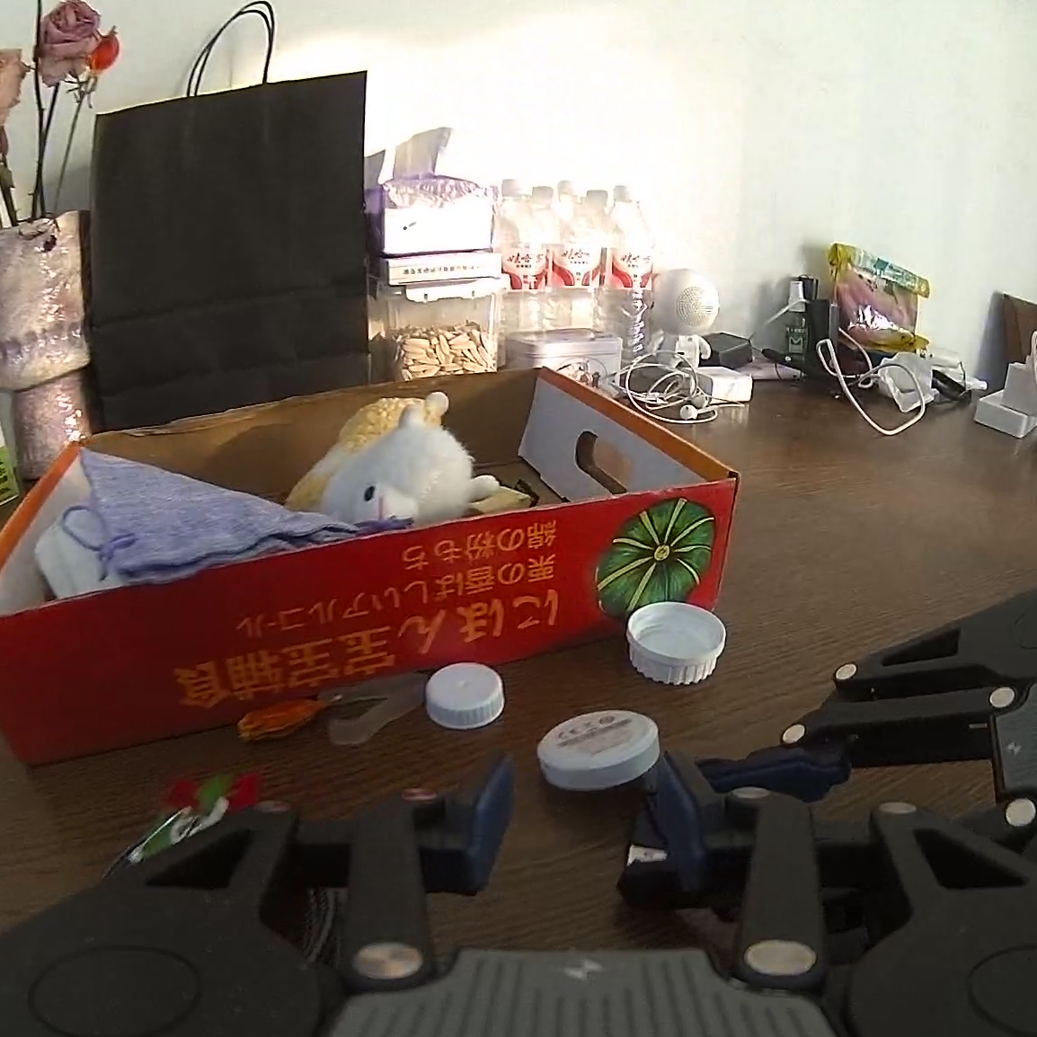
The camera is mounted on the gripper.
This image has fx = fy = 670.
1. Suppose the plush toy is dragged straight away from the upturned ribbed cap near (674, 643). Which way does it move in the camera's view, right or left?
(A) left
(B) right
A
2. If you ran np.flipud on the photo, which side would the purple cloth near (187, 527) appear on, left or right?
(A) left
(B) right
A
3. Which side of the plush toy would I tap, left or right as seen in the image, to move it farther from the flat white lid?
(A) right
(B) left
A
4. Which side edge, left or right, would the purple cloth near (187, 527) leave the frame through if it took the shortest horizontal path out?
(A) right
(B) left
B
